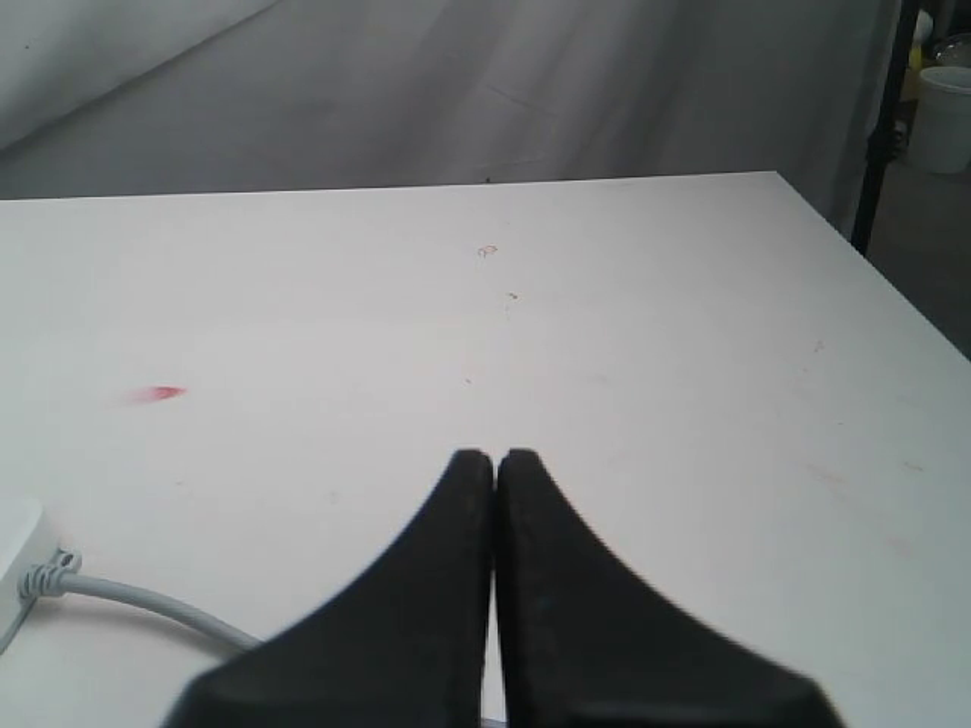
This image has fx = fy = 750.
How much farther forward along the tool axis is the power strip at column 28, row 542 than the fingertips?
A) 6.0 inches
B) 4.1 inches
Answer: A
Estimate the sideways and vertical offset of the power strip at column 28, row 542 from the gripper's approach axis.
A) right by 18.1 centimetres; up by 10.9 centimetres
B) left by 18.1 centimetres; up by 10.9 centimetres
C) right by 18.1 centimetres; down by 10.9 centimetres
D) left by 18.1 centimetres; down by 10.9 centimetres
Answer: D
